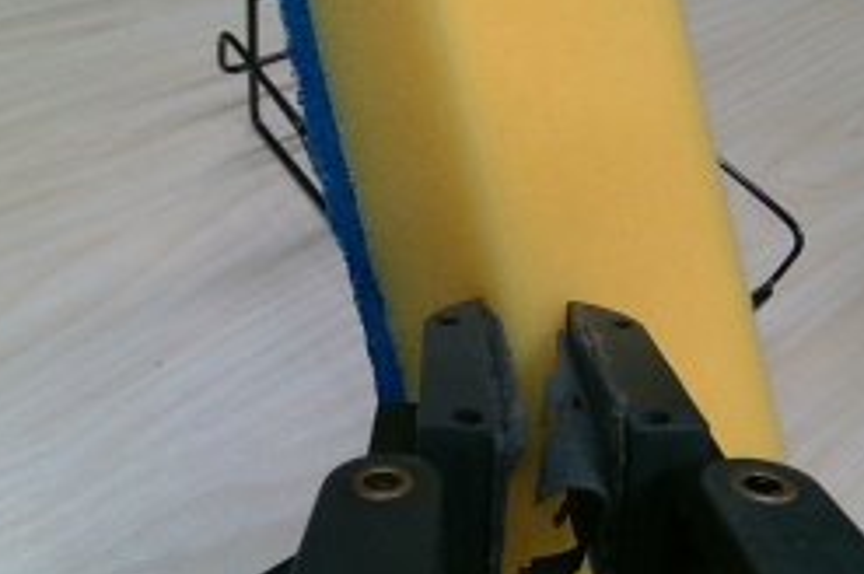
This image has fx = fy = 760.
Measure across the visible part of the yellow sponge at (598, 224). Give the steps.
Physical span ≈ 6.0 cm
Endpoints: (380, 277), (727, 194)
Span in the image = √((727 - 380)² + (277 - 194)²) = 357 px
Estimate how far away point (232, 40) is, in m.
0.328
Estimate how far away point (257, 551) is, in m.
0.242
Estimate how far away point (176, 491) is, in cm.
24.6
